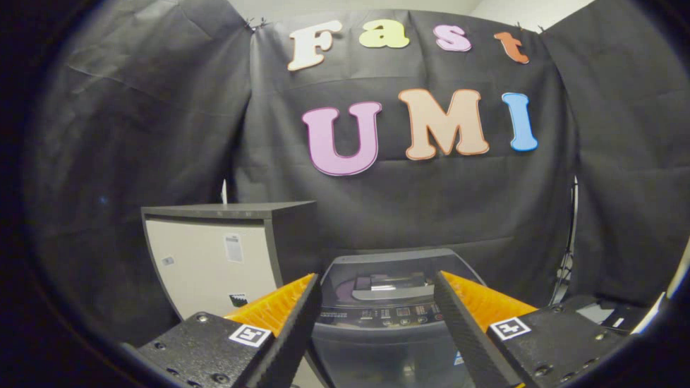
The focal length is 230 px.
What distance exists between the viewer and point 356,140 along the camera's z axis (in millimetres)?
741

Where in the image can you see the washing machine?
(388, 350)

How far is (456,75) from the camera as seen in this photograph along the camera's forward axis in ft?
2.32

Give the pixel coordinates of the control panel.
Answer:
(381, 315)

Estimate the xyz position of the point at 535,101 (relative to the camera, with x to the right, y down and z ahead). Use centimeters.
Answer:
(80.2, -45.7, 66.0)

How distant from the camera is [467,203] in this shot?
68.7 cm

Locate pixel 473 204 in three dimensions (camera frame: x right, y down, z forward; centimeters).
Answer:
(42.2, 4.7, 68.5)

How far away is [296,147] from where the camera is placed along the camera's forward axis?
0.78 metres

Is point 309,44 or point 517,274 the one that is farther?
point 309,44

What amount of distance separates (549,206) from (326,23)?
136.4cm

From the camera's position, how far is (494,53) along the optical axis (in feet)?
2.27

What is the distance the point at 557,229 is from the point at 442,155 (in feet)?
2.04

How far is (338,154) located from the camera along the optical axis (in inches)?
29.44

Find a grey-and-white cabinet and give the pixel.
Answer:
[219, 258]

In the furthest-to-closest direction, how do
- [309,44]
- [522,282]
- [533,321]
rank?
[309,44] > [522,282] > [533,321]

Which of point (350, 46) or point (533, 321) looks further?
point (350, 46)

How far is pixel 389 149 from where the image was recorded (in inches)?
28.46

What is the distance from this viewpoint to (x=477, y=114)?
68.3cm

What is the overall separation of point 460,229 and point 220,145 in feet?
3.11

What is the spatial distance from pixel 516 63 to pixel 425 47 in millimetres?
460
